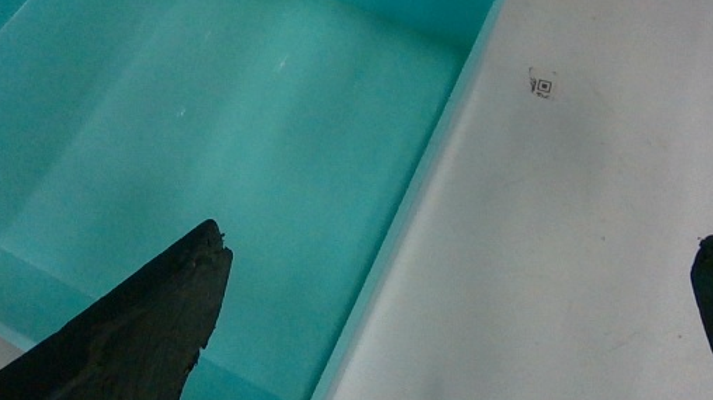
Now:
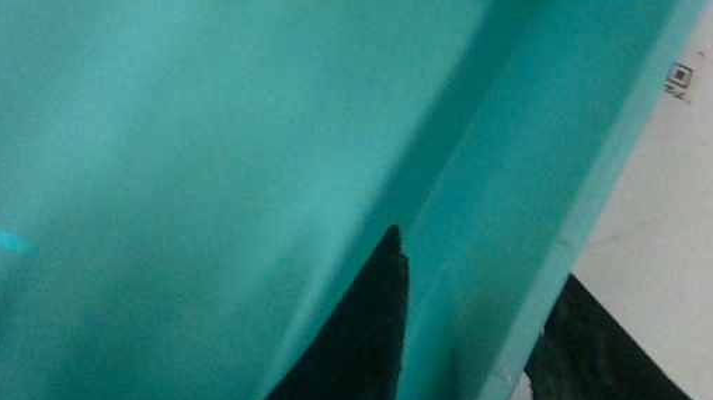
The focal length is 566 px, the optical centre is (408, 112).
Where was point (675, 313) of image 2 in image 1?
[568, 217]
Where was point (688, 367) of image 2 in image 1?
[582, 246]
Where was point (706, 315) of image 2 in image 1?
[588, 215]
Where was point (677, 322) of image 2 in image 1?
[570, 221]
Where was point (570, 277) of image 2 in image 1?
on the gripper
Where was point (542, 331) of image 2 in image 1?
on the gripper
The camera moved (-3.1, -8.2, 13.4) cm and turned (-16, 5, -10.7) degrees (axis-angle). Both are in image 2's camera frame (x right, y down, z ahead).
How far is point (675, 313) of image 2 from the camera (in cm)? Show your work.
Same point in image 1: (568, 217)
Lens distortion: small
Without the rotation = (568, 217) rotated by (16, -5, 10.7) degrees = (507, 80)
Parallax in y = 80 − 313 = -233 px
Pixels from centre = 80 − 112 = -32 px
Depth = (focal length × move down − pixels from centre × move ahead) ÷ parallax = (566 × (-8.2) − (-32) × 13.4) ÷ (-233) = (-4641.2 − (-428.8)) ÷ (-233) = -4212.4 ÷ (-233) = 18.1 cm
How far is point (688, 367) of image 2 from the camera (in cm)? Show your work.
Same point in image 1: (582, 246)
Lens distortion: small
Without the rotation = (582, 246) rotated by (16, -5, 10.7) degrees = (513, 109)
Parallax in y = 109 − 367 = -258 px
Pixels from centre = 109 − 112 = -3 px
Depth = (focal length × move down − pixels from centre × move ahead) ÷ parallax = (566 × (-8.2) − (-3) × 13.4) ÷ (-258) = (-4641.2 − (-40.2)) ÷ (-258) = -4601 ÷ (-258) = 17.8 cm
